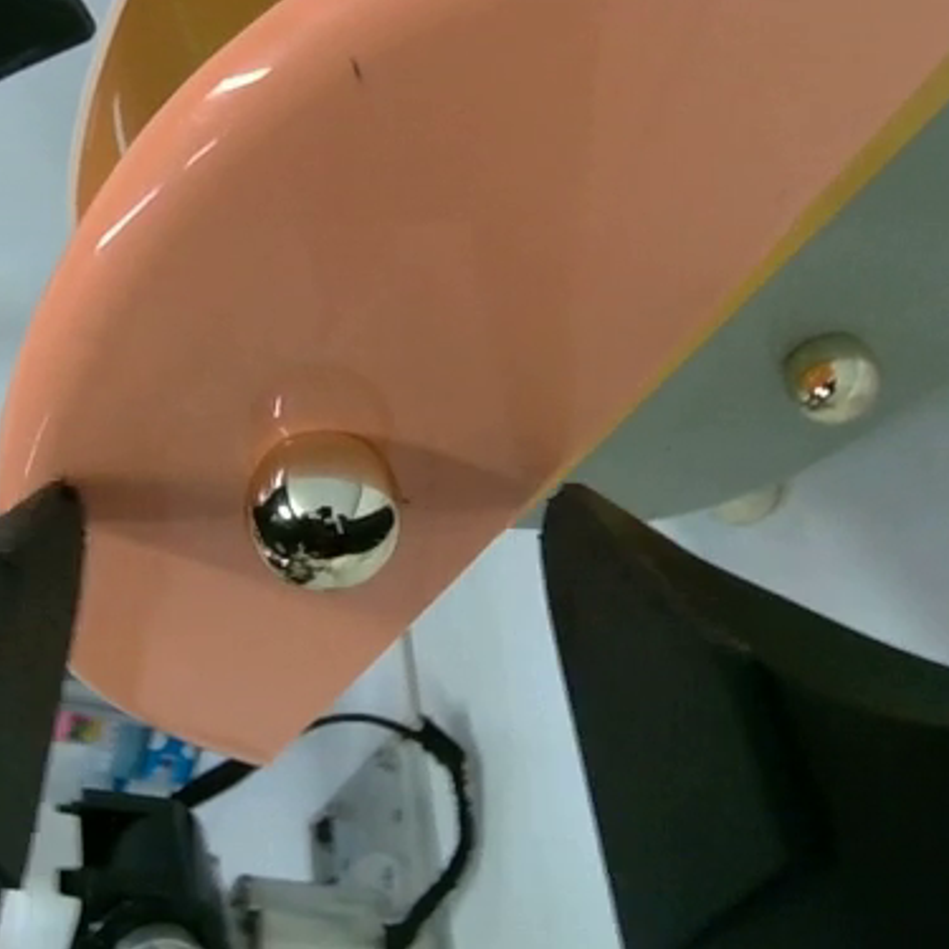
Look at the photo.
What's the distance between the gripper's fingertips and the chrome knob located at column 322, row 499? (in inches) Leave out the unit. 0.4
